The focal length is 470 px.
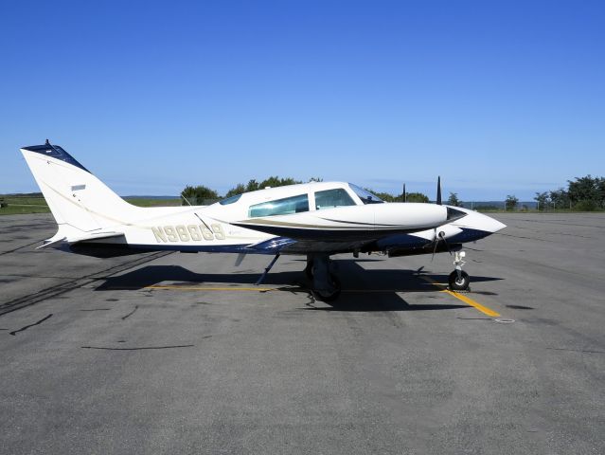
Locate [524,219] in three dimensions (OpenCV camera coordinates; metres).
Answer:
(22.49, -0.82, 48.00)

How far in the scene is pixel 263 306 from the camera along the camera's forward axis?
9.29m

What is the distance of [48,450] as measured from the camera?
3.78 m

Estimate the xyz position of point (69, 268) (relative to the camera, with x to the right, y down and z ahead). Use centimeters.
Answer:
(-715, 126, 1452)

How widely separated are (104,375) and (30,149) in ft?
24.4

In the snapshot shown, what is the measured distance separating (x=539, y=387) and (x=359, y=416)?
2.17m

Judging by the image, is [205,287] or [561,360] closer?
[561,360]

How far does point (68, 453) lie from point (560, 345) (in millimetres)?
6237

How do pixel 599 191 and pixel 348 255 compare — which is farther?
pixel 599 191

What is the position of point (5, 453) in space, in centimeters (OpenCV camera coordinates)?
(-235, 179, 374)

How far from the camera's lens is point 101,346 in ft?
21.7

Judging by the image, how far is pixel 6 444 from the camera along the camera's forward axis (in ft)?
12.8

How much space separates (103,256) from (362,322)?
21.5 feet

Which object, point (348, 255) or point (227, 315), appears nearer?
point (227, 315)

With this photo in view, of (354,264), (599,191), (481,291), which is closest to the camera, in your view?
(481,291)

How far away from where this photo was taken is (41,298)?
1000 cm

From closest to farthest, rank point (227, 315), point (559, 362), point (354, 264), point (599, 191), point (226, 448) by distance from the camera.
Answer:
1. point (226, 448)
2. point (559, 362)
3. point (227, 315)
4. point (354, 264)
5. point (599, 191)

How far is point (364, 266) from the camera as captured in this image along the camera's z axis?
15.0m

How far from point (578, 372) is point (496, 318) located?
8.63 feet

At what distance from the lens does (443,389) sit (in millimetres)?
5062

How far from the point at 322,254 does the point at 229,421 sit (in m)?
5.82

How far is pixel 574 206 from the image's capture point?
73.6m

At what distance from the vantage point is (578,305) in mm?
9375
